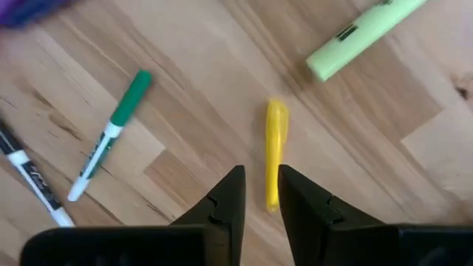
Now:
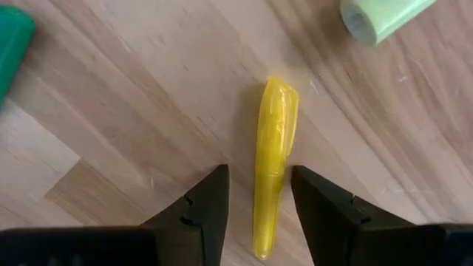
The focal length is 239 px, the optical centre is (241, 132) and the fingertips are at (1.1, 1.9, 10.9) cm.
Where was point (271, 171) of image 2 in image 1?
[274, 153]
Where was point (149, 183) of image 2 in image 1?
[203, 163]
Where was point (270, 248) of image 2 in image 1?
[274, 201]
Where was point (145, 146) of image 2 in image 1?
[202, 141]
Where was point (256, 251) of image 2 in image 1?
[267, 205]
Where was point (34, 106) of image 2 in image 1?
[143, 118]
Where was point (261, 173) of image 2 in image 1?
[269, 154]
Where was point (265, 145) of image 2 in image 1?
[270, 137]
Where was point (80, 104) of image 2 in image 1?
[168, 117]
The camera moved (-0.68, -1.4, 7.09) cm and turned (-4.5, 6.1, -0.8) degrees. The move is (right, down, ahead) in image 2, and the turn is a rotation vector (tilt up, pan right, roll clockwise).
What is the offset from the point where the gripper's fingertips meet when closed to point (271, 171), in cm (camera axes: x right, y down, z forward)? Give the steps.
Same point in image 1: (274, 153)
Lens distortion: small
Corrected for the turn = (274, 153) rotated by (4.5, -6.1, 0.8) degrees = (248, 134)
Shift in y = 134 - 171 = -37 px
Pixels from centre = 134 - 132 = 2 px
Depth = (focal length * move down - pixels from centre * move ahead) / shift = (239 * (-1.4) - 2 * 7.09) / (-37) = (-334.6 - 14.18) / (-37) = -348.78 / (-37) = 9.4 cm
Right of the camera = (x - centre x) * depth / focal length = (271 - 241) * 9.4 / 239 = 1.2 cm
Down from the camera = (y - centre y) * depth / focal length = (171 - 132) * 9.4 / 239 = 1.5 cm
From the fingertips = (right, down, depth) - fingertips = (1.2, 1.5, 9.4) - (1.1, 1.9, 10.9) = (0.1, -0.4, -1.5) cm
Would the fingertips close on that exact spot? yes
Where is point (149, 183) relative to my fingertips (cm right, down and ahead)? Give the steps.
Same point in image 1: (203, 163)
Lens distortion: small
Corrected for the turn = (203, 163) rotated by (4.5, -6.1, 0.8) degrees = (176, 144)
Shift in y = 144 - 183 = -39 px
Pixels from centre = 144 - 132 = 12 px
Depth = (focal length * move down - pixels from centre * move ahead) / shift = (239 * (-1.4) - 12 * 7.09) / (-39) = (-334.6 - 85.08) / (-39) = -419.68 / (-39) = 10.8 cm
Right of the camera = (x - centre x) * depth / focal length = (149 - 241) * 10.8 / 239 = -4.2 cm
Down from the camera = (y - centre y) * depth / focal length = (183 - 132) * 10.8 / 239 = 2.3 cm
From the fingertips = (right, down, depth) - fingertips = (-4.2, 2.3, 10.8) - (1.1, 1.9, 10.9) = (-5.3, 0.4, -0.1) cm
Would the fingertips close on that exact spot? no
